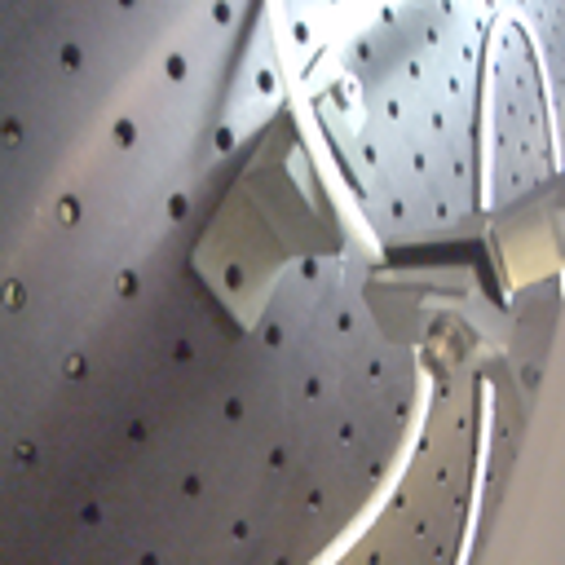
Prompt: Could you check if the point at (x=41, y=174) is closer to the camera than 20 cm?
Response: Yes.

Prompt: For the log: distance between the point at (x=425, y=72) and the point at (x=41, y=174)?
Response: About 17.6 cm.

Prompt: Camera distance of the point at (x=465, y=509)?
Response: About 24.1 cm.

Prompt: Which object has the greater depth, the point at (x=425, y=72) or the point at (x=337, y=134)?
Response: The point at (x=425, y=72).

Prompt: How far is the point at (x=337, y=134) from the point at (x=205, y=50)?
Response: About 4.9 cm.

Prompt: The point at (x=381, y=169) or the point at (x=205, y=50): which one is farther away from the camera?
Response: The point at (x=381, y=169).

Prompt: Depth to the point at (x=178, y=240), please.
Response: About 14.2 cm.

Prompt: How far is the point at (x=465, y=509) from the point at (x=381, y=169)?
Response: About 15.4 cm.

